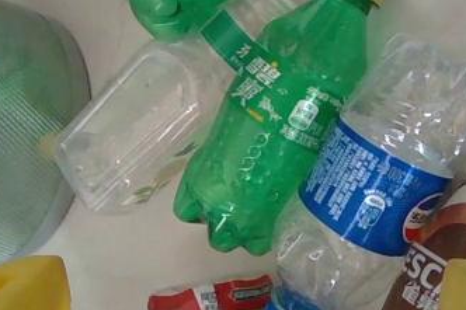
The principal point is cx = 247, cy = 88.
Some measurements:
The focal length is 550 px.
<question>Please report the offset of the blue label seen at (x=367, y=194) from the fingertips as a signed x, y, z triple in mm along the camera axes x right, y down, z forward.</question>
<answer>48, 10, 133</answer>
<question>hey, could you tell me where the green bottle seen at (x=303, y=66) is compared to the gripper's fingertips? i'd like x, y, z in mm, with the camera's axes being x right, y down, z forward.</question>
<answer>25, -44, 160</answer>
